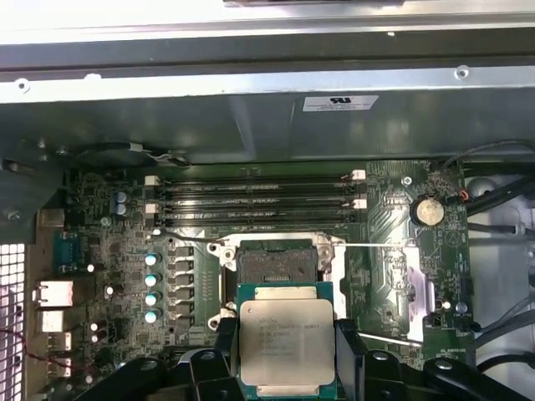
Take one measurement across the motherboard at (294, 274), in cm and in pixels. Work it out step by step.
Physical size ≈ 28.2 cm
Edge pixels: (73, 284), (469, 267)
Size in the image = √((469 − 73)² + (284 − 267)²) = 396 px
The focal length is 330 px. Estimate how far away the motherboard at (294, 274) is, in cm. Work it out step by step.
Depth = focal length × physical size ÷ size in the image = 330 × 28.2 ÷ 396 = 23.5 cm
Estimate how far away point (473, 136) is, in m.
0.194
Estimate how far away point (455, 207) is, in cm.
24.5
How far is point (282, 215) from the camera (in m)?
0.246
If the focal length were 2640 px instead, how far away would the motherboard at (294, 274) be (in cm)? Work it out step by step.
Depth = focal length × physical size ÷ size in the image = 2640 × 28.2 ÷ 396 = 188.0 cm
